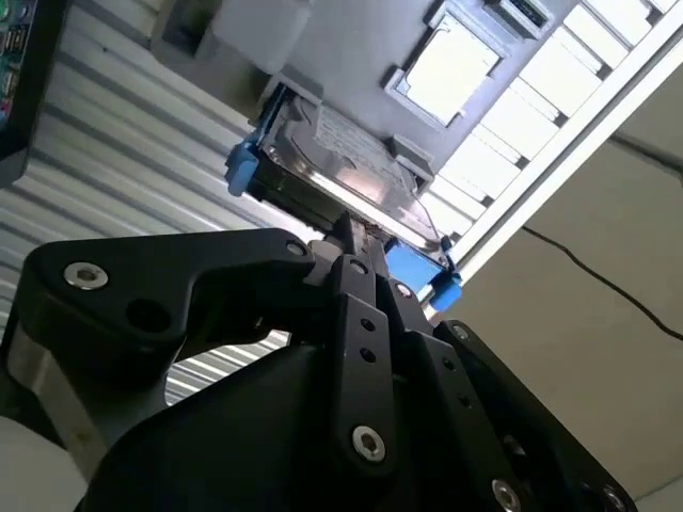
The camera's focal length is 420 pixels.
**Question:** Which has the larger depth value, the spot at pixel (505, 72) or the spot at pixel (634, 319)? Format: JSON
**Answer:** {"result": "spot at pixel (634, 319)"}

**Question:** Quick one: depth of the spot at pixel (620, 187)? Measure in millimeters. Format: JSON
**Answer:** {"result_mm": 1176}

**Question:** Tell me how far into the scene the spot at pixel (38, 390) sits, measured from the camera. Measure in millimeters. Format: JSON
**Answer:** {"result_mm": 69}

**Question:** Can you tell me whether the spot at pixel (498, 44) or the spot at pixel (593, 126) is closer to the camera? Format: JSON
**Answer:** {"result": "spot at pixel (498, 44)"}

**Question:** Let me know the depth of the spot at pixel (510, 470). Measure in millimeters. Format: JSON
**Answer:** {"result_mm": 69}

